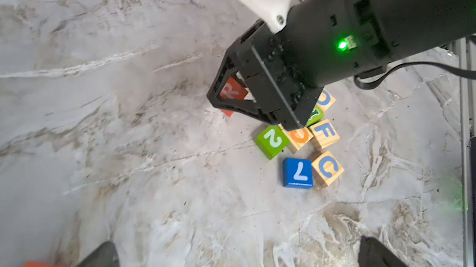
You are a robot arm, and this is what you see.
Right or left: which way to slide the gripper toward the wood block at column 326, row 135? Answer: Hmm, right.
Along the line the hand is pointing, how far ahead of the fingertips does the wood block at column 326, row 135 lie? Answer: Estimated 207 millimeters.
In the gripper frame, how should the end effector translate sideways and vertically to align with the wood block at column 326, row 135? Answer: You'd move 105 millimeters right and 85 millimeters down.
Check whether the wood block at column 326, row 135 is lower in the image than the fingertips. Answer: No.
